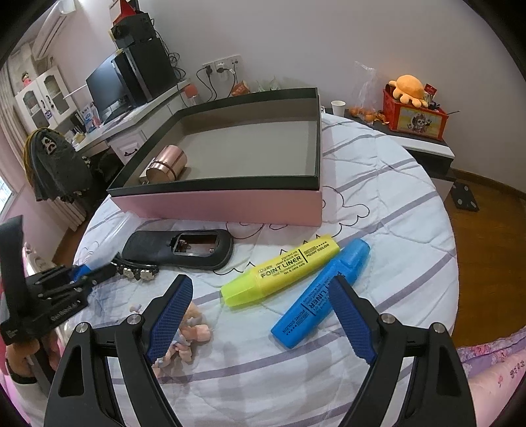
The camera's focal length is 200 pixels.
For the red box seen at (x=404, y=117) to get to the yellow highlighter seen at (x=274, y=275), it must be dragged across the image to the left.
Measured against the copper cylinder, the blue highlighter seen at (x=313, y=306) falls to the right in the image.
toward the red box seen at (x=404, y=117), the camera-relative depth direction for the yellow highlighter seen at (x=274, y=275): farther
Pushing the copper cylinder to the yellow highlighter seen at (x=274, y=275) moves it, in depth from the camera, closer
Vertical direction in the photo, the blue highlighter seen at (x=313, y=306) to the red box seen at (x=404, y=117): up.
